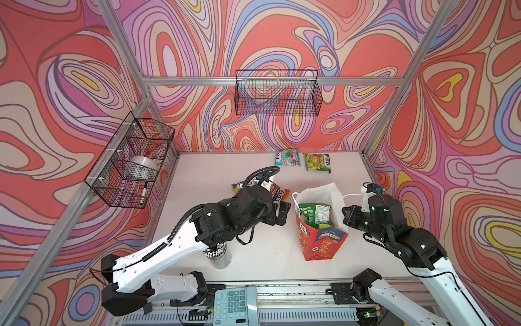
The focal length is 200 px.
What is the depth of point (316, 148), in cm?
126.8
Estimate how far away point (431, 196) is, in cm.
78.3
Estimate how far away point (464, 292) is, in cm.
40.5
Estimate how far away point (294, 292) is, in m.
0.76
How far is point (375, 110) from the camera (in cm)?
107.3
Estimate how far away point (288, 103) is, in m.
1.05
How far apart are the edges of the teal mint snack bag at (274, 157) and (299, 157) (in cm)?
15.4
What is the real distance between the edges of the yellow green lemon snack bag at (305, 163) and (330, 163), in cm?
14.5
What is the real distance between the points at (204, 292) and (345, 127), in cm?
106.8
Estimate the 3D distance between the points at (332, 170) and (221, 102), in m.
0.72
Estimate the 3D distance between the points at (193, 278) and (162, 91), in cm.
84.3
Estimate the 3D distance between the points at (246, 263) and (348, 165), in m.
0.80
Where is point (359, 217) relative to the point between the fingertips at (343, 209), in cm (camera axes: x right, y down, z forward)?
0.2, 0.4, -11.0
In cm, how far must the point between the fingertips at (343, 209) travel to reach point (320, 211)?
11.7
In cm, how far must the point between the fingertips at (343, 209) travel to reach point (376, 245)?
18.4
